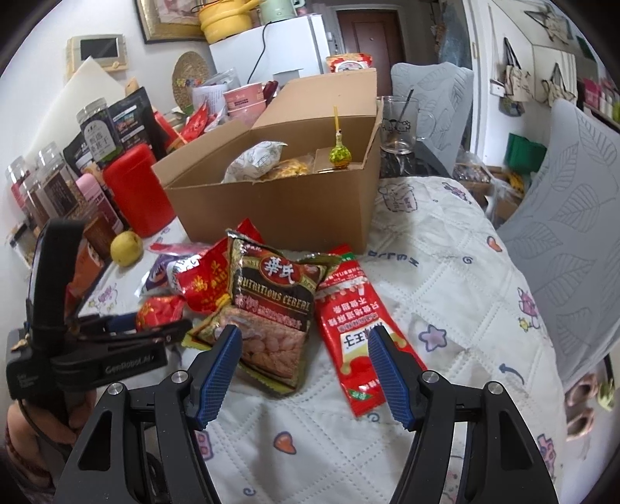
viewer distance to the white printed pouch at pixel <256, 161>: 0.29 m.
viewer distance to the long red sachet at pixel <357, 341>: 0.15 m.
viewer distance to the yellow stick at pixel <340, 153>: 0.26 m.
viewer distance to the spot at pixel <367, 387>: 0.14 m.
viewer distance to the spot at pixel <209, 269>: 0.19 m.
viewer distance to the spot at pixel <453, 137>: 0.42 m.
